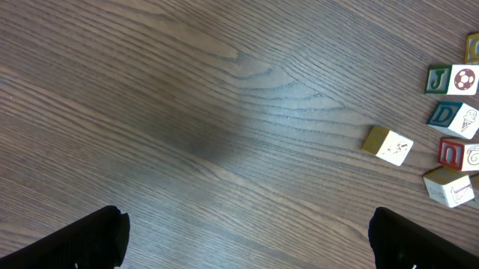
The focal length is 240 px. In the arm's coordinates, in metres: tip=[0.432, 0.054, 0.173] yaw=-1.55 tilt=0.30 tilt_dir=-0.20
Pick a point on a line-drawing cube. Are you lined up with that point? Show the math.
Line-drawing cube: at (453, 119)
Going straight down, the gripper lands at: (228, 138)
Offset right in the image ≈ 0.233 m
Offset up in the image ≈ 0.027 m
Image right, in the arm's axes = (cos(yaw), sin(yaw)) = (cos(-1.55), sin(-1.55)) = (0.021, -1.000)
Image up, in the arm's axes = (-sin(yaw), cos(yaw)) = (1.000, 0.021)
Move = offset right · image right + offset up · image up = 0.233 · (0.021, -1.000) + 0.027 · (1.000, 0.021) = (0.032, -0.232) m
Goal = tip + move = (0.432, 0.054) + (0.032, -0.232) = (0.464, -0.178) m
Distance to move = √(0.032² + (-0.232)²) = 0.234 m
Lined up (within 0.02 m)? 0.234 ≥ 0.02, so no
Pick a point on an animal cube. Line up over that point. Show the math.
Animal cube: at (386, 144)
Going straight down, the gripper lands at: (228, 138)
Offset right in the image ≈ 0.162 m
Offset up in the image ≈ 0.000 m
Image right, in the arm's axes = (cos(yaw), sin(yaw)) = (cos(-1.55), sin(-1.55)) = (0.021, -1.000)
Image up, in the arm's axes = (-sin(yaw), cos(yaw)) = (1.000, 0.021)
Move = offset right · image right + offset up · image up = 0.162 · (0.021, -1.000) + 0.000 · (1.000, 0.021) = (0.003, -0.162) m
Goal = tip + move = (0.432, 0.054) + (0.003, -0.162) = (0.435, -0.108) m
Distance to move = √(0.003² + (-0.162)²) = 0.162 m
Lined up before the move (within 0.02 m)? 0.162 ≥ 0.02, so no
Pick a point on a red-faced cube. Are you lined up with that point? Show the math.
Red-faced cube: at (458, 150)
Going straight down, the gripper lands at: (228, 138)
Offset right in the image ≈ 0.252 m
Offset up in the image ≈ -0.008 m
Image right, in the arm's axes = (cos(yaw), sin(yaw)) = (cos(-1.55), sin(-1.55)) = (0.021, -1.000)
Image up, in the arm's axes = (-sin(yaw), cos(yaw)) = (1.000, 0.021)
Move = offset right · image right + offset up · image up = 0.252 · (0.021, -1.000) + (-0.008) · (1.000, 0.021) = (-0.003, -0.252) m
Goal = tip + move = (0.432, 0.054) + (-0.003, -0.252) = (0.429, -0.198) m
Distance to move = √((-0.003)² + (-0.252)²) = 0.252 m
Lined up (within 0.02 m)? 0.252 ≥ 0.02, so no
